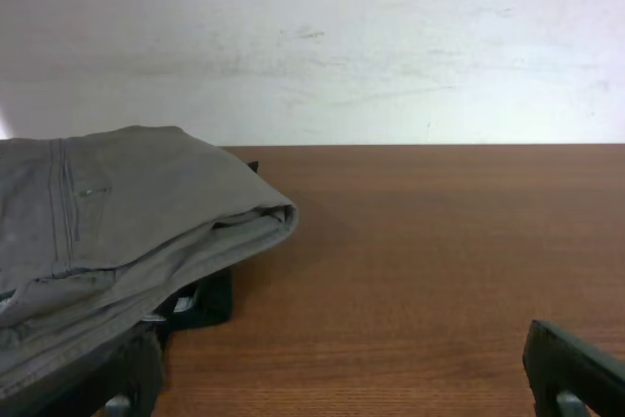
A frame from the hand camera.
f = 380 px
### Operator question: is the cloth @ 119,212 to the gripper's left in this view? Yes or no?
Yes

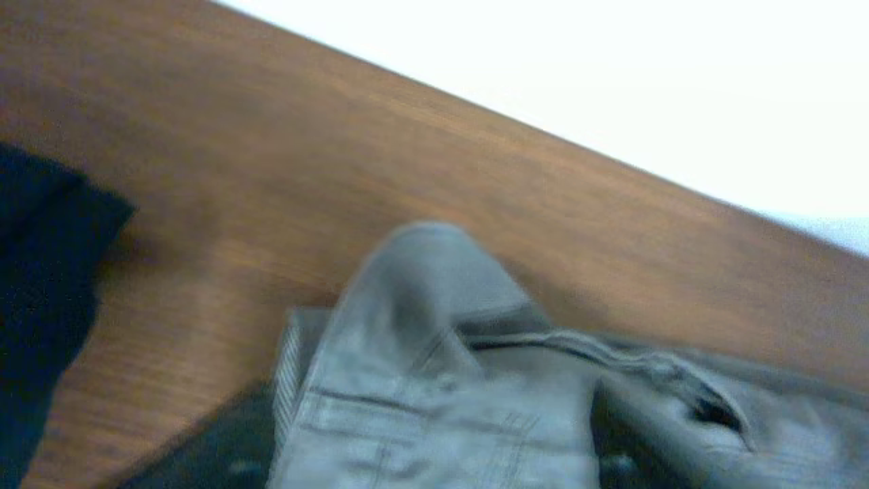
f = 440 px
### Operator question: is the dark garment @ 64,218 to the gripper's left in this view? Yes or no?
Yes

